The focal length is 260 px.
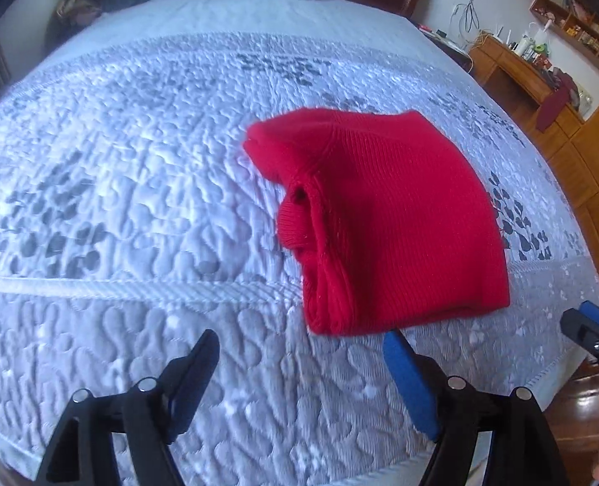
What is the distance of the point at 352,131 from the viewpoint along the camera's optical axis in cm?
22.4

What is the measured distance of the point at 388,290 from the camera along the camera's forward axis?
172mm

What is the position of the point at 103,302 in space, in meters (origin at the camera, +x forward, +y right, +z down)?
(0.145, -0.144, 0.041)

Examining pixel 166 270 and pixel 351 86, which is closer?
pixel 166 270

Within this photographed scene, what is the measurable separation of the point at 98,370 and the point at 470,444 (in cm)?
20.4

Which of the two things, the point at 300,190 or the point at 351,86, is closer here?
the point at 300,190

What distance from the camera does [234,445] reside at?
0.125m

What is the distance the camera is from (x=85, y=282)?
14.8cm

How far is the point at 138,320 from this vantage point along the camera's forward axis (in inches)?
5.82

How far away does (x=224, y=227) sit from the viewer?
0.203m

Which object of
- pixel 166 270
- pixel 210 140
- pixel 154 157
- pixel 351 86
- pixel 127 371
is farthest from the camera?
pixel 351 86

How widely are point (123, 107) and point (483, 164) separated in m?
0.564

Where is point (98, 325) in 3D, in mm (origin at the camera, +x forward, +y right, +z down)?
(136, -145, 56)

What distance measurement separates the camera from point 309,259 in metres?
0.185

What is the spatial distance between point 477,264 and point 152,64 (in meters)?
0.593

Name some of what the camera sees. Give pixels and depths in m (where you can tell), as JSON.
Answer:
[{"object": "quilted bedspread", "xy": [133, 196], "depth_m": 0.199}, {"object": "wooden desk", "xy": [511, 68]}, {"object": "red knit garment", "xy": [389, 225], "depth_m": 0.189}]

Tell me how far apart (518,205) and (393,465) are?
1.352 ft

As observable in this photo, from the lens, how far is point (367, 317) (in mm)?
155
